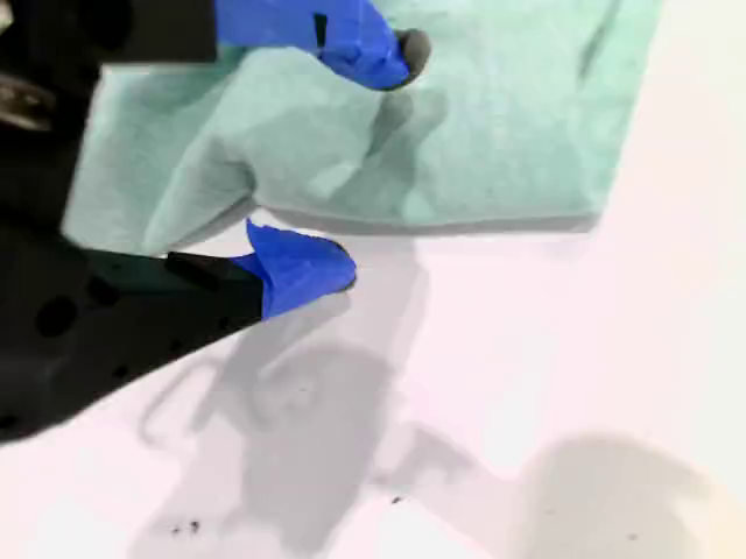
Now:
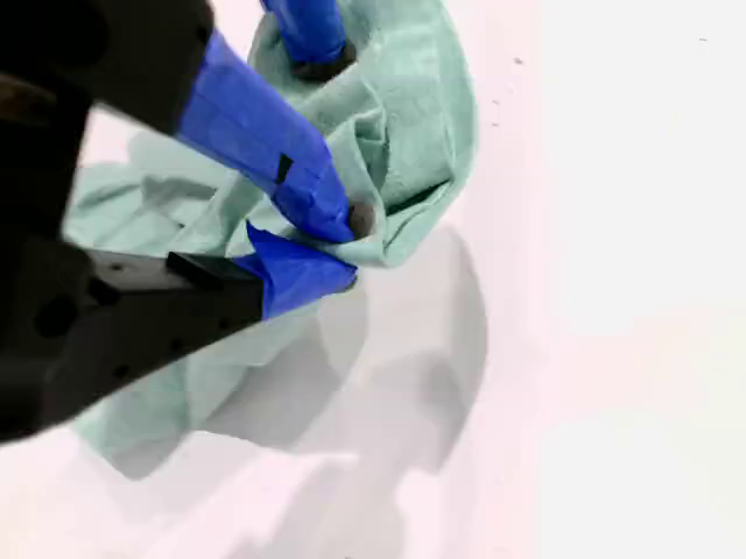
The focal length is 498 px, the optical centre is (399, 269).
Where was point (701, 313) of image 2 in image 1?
out of view
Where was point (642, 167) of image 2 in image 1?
out of view
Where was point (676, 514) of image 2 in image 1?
out of view
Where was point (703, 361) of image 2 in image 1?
out of view
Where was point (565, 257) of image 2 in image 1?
out of view
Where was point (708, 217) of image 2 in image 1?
out of view
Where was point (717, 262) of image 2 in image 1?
out of view
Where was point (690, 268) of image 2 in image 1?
out of view
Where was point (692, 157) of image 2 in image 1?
out of view
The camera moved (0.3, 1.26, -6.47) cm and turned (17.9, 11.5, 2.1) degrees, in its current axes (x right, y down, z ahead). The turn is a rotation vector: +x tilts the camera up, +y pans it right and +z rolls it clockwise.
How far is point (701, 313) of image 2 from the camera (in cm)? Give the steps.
In image 1: out of view, so can't triangulate
Estimated depth ≈ 17.6 cm
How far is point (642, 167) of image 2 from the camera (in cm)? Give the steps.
In image 1: out of view, so can't triangulate
Estimated depth ≈ 20.7 cm
